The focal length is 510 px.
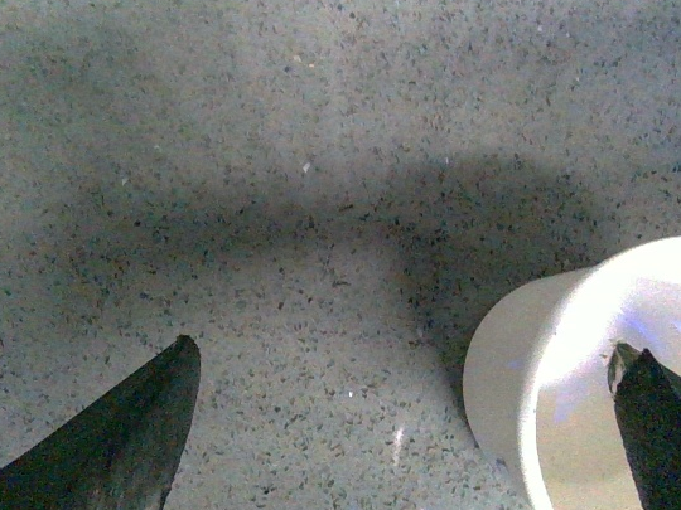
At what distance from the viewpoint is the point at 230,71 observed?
0.220m

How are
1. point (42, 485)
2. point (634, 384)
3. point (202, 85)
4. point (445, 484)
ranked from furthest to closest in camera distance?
point (202, 85) > point (445, 484) > point (634, 384) > point (42, 485)

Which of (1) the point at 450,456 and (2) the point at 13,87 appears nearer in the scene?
(1) the point at 450,456

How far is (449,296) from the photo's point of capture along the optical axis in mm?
205

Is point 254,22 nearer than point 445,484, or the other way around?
point 445,484

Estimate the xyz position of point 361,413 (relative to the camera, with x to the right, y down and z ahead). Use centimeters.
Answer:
(0.8, 6.3, 20.0)

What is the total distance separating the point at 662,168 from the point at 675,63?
0.049m

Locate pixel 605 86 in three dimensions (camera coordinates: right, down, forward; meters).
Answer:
(0.115, -0.073, 0.213)

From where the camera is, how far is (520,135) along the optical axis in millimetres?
211

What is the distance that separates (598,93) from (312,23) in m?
0.129

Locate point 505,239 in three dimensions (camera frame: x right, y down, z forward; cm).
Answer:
(6.8, -0.6, 20.7)

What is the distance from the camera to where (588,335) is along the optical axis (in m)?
0.202

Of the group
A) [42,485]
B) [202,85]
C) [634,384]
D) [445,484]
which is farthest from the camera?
[202,85]

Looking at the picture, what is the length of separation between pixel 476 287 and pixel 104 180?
161mm

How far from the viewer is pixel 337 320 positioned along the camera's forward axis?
0.668 ft

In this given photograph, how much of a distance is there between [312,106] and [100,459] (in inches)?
6.86

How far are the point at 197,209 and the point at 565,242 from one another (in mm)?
154

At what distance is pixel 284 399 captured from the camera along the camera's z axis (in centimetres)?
20.0

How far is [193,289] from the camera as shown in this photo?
0.205 meters

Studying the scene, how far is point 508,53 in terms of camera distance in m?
0.218

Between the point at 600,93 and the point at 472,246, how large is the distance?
89mm

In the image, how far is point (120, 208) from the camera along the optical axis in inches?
8.27

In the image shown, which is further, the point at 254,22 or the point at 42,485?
the point at 254,22
